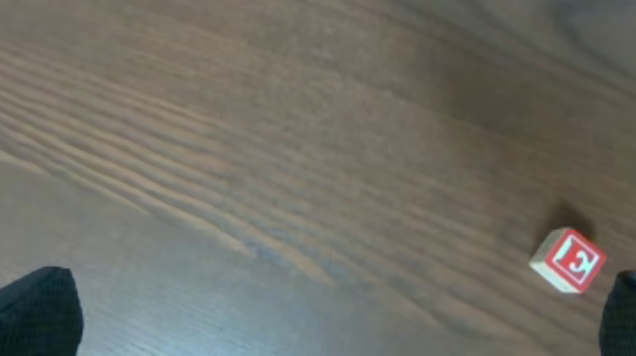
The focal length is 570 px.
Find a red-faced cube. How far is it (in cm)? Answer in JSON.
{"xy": [568, 260], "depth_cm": 35.9}
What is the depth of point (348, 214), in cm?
39.8
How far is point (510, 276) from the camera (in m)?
0.39
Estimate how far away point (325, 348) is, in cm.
37.1
